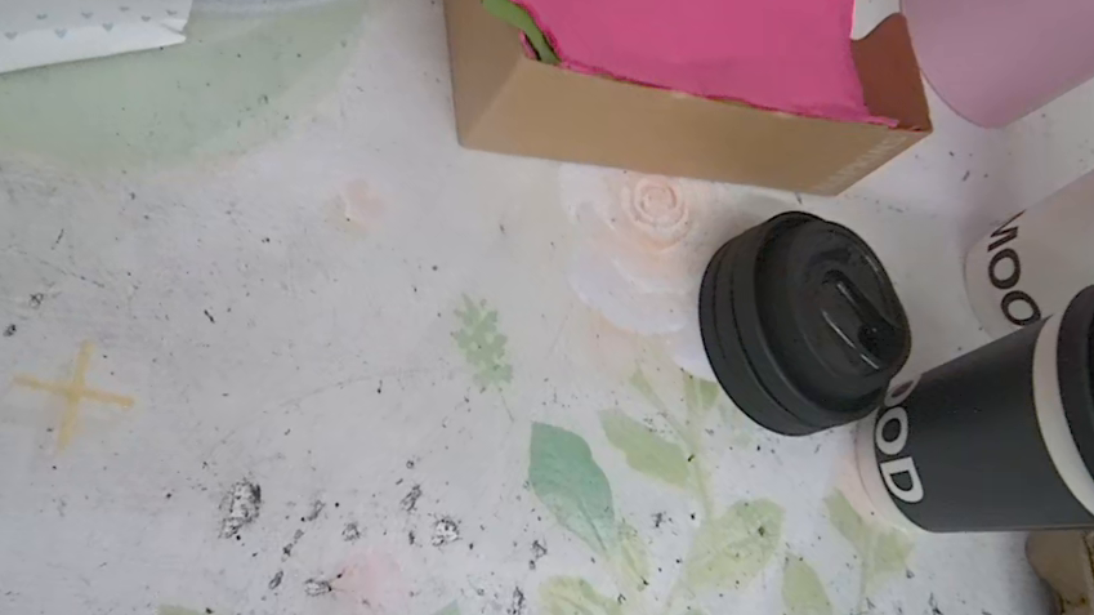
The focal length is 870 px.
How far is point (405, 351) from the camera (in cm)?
31.1
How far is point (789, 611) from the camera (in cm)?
36.0
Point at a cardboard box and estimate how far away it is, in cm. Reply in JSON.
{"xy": [526, 107], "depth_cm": 32.1}
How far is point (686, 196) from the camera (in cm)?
39.0
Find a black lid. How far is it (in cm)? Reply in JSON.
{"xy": [802, 306], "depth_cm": 35.1}
